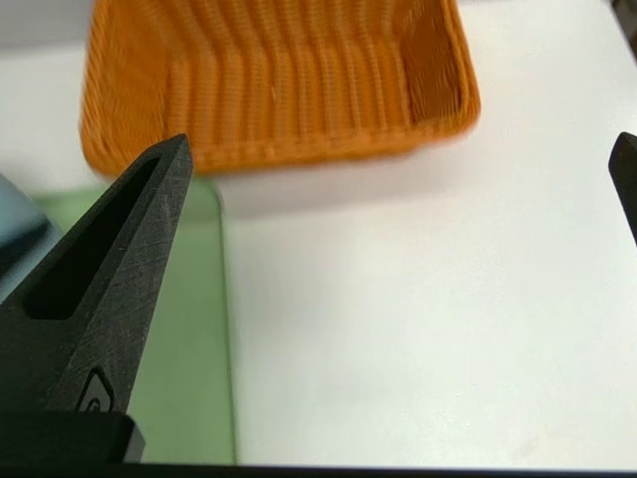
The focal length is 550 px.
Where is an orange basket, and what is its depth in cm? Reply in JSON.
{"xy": [284, 58], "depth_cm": 53.6}
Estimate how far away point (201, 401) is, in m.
0.403
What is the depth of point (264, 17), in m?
0.511
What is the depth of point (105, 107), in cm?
42.2
